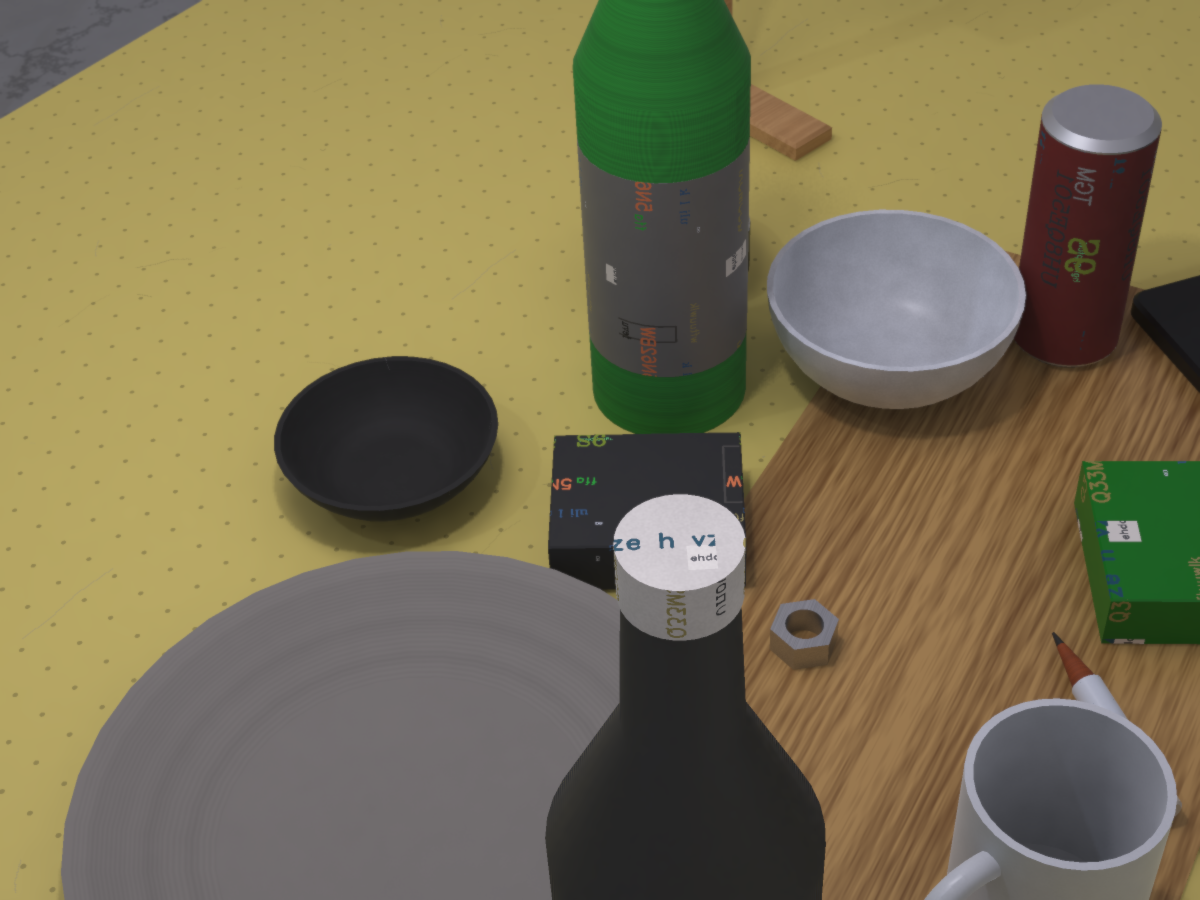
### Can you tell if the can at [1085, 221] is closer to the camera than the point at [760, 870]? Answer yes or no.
No

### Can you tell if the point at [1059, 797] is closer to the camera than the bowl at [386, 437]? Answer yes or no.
Yes

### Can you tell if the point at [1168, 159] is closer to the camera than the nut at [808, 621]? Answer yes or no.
No

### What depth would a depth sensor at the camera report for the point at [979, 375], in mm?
846mm

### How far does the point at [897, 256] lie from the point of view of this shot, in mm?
920mm

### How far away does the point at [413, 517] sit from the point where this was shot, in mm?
844mm

